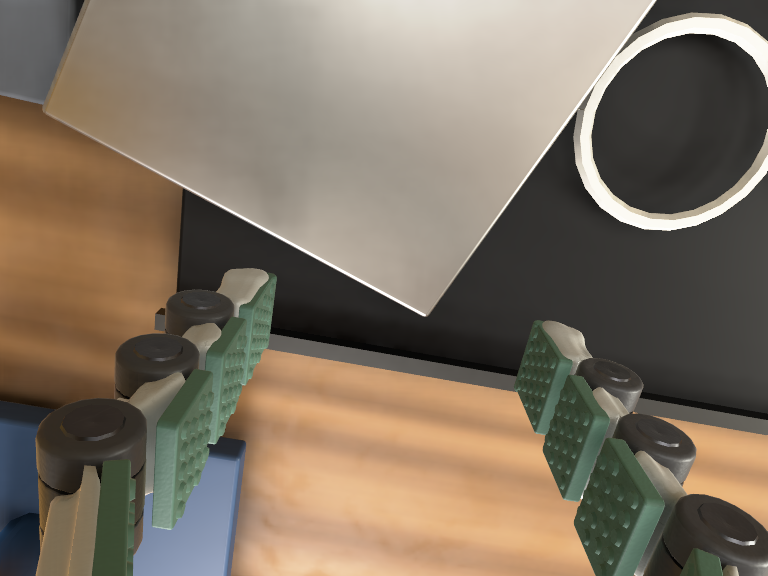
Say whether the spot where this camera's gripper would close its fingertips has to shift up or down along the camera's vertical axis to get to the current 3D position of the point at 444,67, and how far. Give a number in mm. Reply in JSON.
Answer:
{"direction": "up", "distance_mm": 85}

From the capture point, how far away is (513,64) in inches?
6.93

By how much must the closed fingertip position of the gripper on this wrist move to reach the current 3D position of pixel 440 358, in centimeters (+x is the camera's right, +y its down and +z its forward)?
(1.9, 1.1, 8.8)

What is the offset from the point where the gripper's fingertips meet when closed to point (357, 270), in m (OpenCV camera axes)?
(-0.013, -0.024, 0.051)

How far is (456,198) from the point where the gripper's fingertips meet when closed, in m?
0.068

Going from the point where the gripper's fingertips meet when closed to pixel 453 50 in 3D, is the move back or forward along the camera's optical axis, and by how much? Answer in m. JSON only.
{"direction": "forward", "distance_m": 0.024}

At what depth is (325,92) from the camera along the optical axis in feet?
0.572

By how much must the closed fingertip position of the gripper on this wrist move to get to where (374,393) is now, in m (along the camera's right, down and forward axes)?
(-0.008, 0.029, 0.110)

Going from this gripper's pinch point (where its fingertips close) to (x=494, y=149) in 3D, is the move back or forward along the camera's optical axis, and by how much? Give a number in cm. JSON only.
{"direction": "forward", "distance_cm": 3.8}

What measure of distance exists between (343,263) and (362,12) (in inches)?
3.09

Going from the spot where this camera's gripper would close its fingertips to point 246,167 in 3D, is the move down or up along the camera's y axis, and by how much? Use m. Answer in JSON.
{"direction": "up", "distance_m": 0.056}

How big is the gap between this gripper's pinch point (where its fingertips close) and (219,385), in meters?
0.050

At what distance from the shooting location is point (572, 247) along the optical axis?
0.221 m

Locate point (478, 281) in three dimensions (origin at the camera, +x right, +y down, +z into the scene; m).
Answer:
(0.037, -0.003, 0.226)

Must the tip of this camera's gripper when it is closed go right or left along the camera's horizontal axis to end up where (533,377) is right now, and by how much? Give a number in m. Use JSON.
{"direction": "right", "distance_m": 0.036}

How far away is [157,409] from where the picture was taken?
3.87 inches

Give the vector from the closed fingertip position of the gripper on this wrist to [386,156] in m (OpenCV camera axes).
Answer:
(-0.003, -0.060, 0.036)

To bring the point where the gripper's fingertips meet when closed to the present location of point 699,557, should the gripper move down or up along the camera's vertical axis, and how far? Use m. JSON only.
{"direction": "down", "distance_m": 0.021}

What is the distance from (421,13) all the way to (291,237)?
8.0 cm

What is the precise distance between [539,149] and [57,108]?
0.148 m
